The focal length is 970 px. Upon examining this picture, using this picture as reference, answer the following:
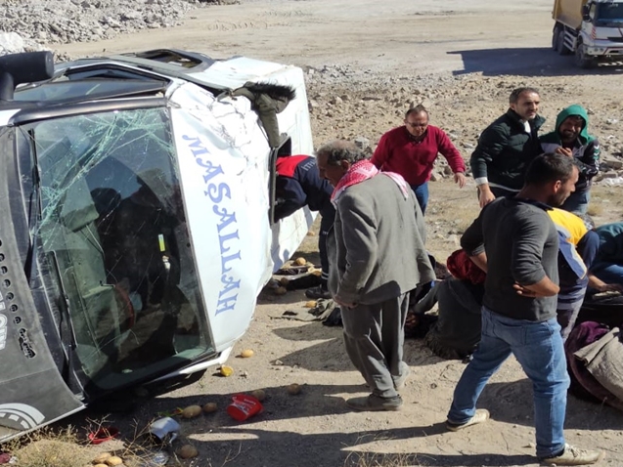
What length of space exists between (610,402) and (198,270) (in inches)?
110

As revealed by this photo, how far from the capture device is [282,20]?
31075 millimetres

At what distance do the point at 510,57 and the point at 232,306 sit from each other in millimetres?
20018

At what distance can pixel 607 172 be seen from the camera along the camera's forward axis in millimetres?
13053

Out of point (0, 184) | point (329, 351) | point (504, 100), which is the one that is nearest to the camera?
point (0, 184)

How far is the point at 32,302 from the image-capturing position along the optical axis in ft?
16.9

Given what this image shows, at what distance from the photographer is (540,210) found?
17.0ft

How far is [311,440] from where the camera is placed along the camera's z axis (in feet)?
19.7

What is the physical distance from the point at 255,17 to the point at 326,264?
24.4 metres

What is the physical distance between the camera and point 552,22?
100.0ft

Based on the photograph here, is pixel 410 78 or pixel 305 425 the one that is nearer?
pixel 305 425

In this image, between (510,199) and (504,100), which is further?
(504,100)

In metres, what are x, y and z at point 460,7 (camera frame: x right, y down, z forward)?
(5.16, -7.85, 34.45)

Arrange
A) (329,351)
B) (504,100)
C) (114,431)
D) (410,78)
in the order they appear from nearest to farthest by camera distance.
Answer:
(114,431) < (329,351) < (504,100) < (410,78)

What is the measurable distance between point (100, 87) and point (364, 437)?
2.81 m

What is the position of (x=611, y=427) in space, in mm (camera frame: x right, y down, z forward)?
(1892, 1224, 6119)

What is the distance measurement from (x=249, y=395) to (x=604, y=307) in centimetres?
259

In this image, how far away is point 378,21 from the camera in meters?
31.0

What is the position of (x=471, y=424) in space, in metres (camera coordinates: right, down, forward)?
(1.01, 1.21, 6.11)

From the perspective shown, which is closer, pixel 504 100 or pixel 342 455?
pixel 342 455

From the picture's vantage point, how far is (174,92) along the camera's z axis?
6085 millimetres

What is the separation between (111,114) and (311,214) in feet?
10.8

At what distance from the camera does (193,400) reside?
21.6ft
